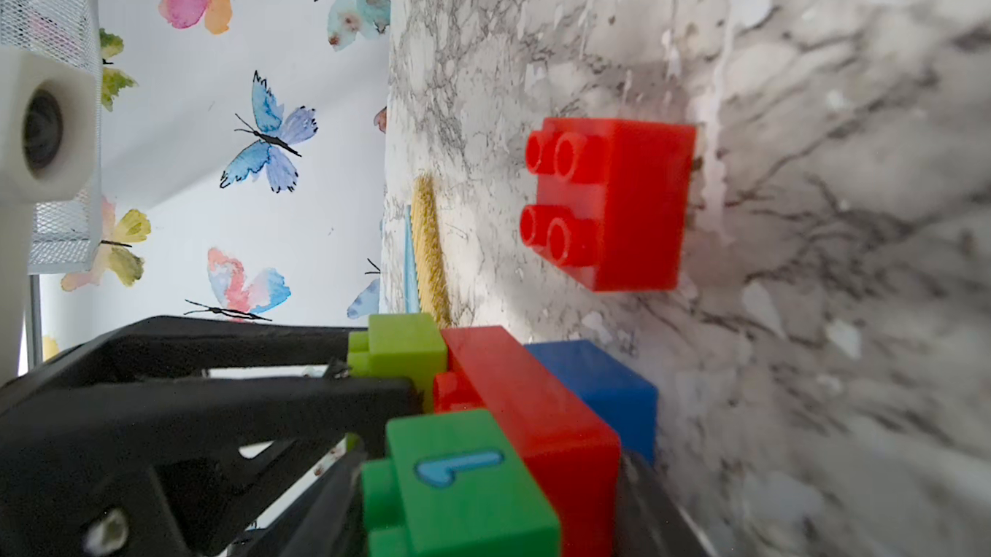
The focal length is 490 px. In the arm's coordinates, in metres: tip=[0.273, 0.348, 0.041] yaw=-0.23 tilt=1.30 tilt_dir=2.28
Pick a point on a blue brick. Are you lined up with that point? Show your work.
Blue brick: at (615, 392)
Where the gripper would land if lowered straight down: (483, 485)
Offset right in the image ~ 0.002 m
Offset up in the image ~ 0.016 m
Image right, in the arm's axes = (cos(yaw), sin(yaw)) = (cos(-0.23), sin(-0.23)) = (0.974, -0.228)
Image up, in the arm's axes = (-sin(yaw), cos(yaw)) = (0.228, 0.974)
Move = offset right * image right + offset up * image up = 0.002 * (0.974, -0.228) + 0.016 * (0.228, 0.974) = (0.006, 0.015) m
Target = tip + move = (0.273, 0.348) + (0.006, 0.015) = (0.279, 0.363) m
Length of the move = sqrt(0.006**2 + 0.015**2) = 0.016 m
Lined up (within 0.02 m)? 0.016 < 0.02, so yes
